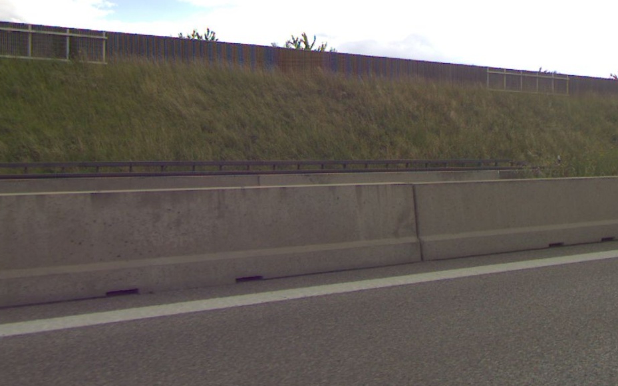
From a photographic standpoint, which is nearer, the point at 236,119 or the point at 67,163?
the point at 67,163

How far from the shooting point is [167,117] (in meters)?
33.4

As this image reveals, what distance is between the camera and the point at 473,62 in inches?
2118

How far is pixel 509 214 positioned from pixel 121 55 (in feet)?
105

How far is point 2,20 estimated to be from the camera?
3385 centimetres

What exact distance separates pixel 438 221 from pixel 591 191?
3.08 meters

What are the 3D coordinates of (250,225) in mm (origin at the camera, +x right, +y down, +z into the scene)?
(-603, 312, 6726)

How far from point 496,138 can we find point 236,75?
1827cm

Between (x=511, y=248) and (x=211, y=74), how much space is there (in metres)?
32.2

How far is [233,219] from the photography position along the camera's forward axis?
6.62m

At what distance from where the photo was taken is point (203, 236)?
21.0ft

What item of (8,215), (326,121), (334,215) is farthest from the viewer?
(326,121)

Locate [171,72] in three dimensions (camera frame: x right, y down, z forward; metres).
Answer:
(-7.98, -6.73, 37.25)

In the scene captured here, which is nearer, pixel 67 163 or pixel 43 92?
pixel 67 163

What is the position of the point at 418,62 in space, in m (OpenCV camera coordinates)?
(8.44, -9.77, 50.54)

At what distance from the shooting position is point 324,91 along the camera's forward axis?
42457 millimetres

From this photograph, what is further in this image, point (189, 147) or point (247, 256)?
point (189, 147)

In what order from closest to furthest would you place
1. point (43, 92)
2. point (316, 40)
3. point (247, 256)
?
point (247, 256)
point (43, 92)
point (316, 40)

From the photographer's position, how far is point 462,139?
43.1 m

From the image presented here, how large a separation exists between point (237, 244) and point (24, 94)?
28427 mm

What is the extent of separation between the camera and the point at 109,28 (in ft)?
121

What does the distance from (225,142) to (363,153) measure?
705 centimetres

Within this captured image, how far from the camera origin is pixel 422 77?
50675mm
